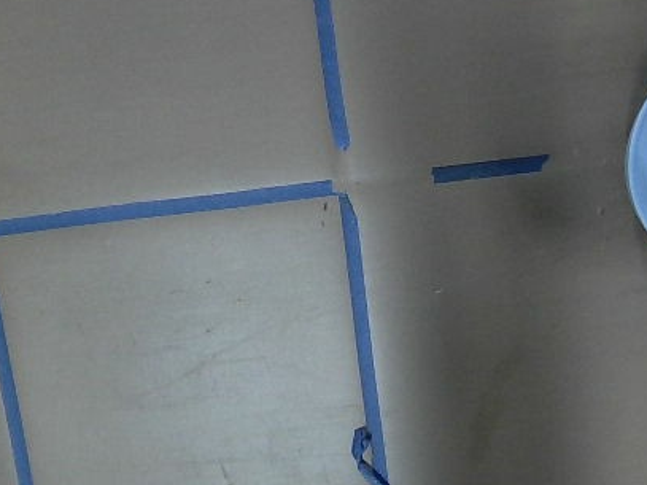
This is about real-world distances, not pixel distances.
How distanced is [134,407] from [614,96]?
37.2 centimetres

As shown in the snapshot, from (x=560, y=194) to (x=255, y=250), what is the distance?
0.653 ft

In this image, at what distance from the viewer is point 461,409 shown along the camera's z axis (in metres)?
0.478

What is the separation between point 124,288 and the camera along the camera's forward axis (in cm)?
49.4

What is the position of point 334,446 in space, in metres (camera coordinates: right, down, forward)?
(0.007, 0.137, 0.489)

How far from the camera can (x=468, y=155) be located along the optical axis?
0.462m

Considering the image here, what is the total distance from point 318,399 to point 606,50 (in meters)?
0.289

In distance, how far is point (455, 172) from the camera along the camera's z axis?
464 millimetres

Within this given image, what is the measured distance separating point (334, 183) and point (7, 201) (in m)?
0.211

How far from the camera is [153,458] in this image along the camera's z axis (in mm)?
503

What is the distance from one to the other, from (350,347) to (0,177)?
24.9 cm

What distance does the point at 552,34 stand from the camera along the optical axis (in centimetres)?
45.0

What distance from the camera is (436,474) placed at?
484 millimetres

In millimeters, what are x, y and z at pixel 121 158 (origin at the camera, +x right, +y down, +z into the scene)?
(-127, -53, 486)

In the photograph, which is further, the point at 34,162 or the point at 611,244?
the point at 34,162

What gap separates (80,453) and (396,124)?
0.305m

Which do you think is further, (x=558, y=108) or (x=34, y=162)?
(x=34, y=162)

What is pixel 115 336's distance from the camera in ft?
1.633

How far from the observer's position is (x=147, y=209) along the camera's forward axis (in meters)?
0.488

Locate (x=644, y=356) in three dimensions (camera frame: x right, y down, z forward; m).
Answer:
(0.210, 0.075, 0.462)

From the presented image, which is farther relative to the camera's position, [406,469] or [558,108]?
[406,469]
